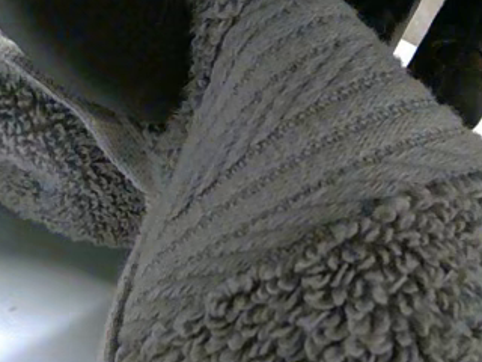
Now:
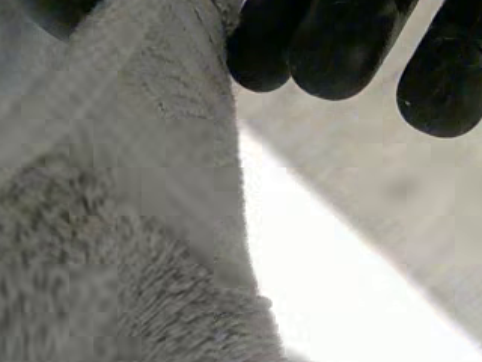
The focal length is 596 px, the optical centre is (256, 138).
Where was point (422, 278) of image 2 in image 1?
out of view
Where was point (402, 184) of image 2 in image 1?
out of view
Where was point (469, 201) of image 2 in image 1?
out of view
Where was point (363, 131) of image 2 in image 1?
out of view
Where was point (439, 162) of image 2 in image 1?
out of view
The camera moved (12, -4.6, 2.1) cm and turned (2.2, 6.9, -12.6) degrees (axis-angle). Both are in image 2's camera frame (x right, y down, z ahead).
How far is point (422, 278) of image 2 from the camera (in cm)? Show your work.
Match in image 1: out of view, so can't triangulate
Depth ≈ 61.9 cm
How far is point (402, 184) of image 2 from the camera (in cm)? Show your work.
Match in image 1: out of view, so can't triangulate
Depth ≈ 62.4 cm
